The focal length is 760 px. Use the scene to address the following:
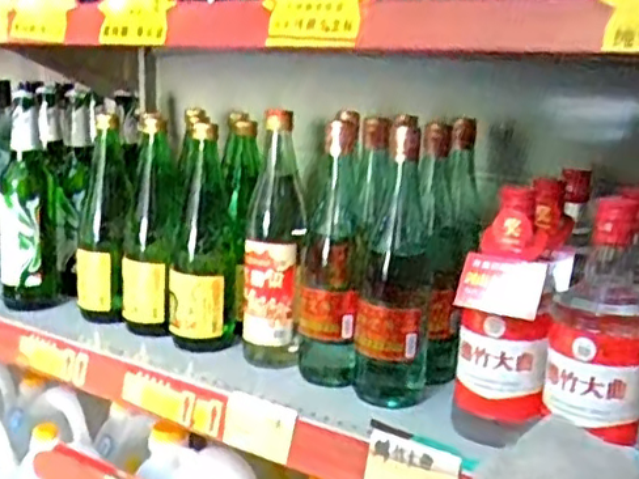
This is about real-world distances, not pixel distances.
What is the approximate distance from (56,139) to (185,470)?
1.615ft

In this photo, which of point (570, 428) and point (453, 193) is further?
point (453, 193)

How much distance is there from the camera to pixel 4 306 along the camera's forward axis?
972mm

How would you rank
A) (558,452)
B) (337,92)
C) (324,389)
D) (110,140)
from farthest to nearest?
(337,92), (110,140), (324,389), (558,452)

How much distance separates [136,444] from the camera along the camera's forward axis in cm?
98.7

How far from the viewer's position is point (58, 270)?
3.327 ft

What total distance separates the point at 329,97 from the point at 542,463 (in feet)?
1.978

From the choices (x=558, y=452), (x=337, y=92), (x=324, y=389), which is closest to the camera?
(x=558, y=452)

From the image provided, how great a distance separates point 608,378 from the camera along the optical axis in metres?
0.594

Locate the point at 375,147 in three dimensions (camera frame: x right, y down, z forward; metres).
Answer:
(0.058, -0.097, 0.803)

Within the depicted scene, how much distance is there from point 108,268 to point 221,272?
14.4 centimetres

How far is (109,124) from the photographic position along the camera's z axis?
89.0 cm

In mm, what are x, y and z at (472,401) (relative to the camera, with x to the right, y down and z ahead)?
(132, 140, 662)

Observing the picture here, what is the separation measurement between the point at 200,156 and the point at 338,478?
37.4 cm

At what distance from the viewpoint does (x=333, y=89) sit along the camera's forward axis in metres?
1.017

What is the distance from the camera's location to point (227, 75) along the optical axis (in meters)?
1.092

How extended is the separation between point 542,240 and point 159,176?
1.413 feet

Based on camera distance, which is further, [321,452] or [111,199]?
[111,199]

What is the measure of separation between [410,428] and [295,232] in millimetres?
259

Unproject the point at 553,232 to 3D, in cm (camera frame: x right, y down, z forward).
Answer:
(21.8, -0.7, 71.9)

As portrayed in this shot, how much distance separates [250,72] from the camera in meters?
1.068

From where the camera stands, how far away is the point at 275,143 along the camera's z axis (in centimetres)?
78.5

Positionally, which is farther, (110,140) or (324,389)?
(110,140)
